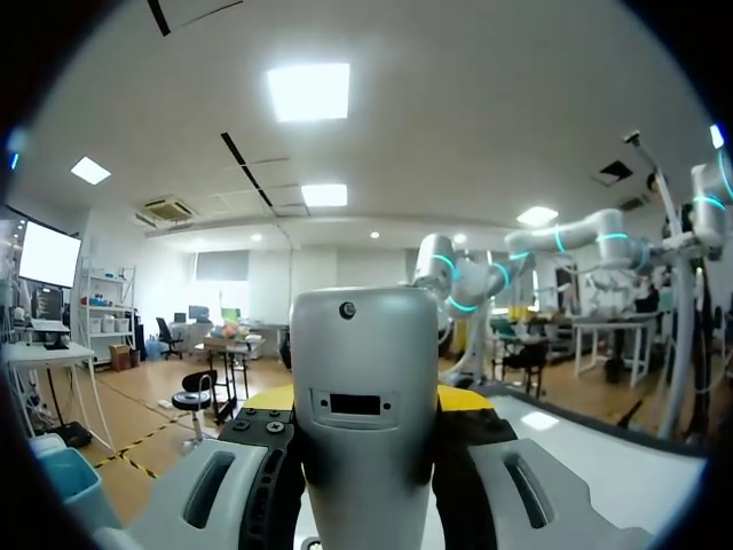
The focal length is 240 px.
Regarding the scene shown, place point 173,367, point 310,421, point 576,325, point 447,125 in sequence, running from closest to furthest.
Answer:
point 310,421 < point 447,125 < point 576,325 < point 173,367

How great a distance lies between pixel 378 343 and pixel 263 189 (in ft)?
11.062

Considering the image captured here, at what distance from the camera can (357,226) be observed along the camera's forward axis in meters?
4.175

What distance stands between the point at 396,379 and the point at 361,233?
4.555m

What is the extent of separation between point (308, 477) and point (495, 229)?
4791 mm

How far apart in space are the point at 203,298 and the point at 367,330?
18.962 feet

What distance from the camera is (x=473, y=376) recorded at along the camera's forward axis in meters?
2.123

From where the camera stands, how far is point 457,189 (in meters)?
3.025

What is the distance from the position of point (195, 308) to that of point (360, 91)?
5.245m

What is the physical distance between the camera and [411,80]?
1299 millimetres

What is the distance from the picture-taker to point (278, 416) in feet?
0.251

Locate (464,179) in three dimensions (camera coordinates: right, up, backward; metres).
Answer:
(1.170, 1.328, -2.733)

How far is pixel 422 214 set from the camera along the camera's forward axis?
155.08 inches

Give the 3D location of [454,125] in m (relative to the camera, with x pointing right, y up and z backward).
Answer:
(0.742, 1.438, -1.776)

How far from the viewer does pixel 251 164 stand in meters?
2.210

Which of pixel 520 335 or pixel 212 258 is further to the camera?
pixel 212 258

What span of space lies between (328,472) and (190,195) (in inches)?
149.02

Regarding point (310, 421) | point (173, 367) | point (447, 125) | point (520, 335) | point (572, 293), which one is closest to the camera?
point (310, 421)

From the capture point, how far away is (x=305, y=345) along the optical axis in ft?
0.241

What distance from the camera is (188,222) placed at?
3.423m

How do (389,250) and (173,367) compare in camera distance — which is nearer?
(173,367)

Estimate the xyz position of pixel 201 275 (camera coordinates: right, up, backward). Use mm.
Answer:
(-3875, 182, -4502)

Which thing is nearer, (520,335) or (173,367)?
(520,335)
